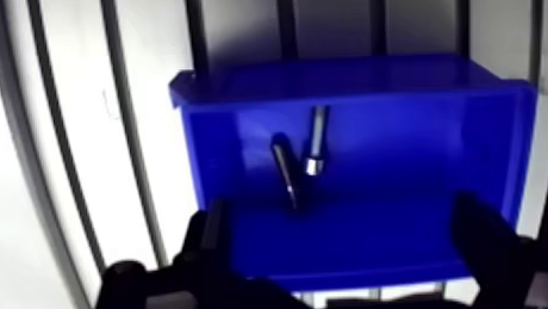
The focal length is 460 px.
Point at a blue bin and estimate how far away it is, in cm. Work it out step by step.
Position in the image: (431, 121)
Edges: (351, 59), (364, 287)
Size in pixels = √((364 - 351)² + (287 - 59)²) = 228 px
Actual size ≈ 11.7 cm
Distance = focal length × actual size / size in pixels = 460 × 11.7 / 228 = 23.6 cm
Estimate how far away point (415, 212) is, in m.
0.261
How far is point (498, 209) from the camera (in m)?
0.207
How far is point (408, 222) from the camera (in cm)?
25.4
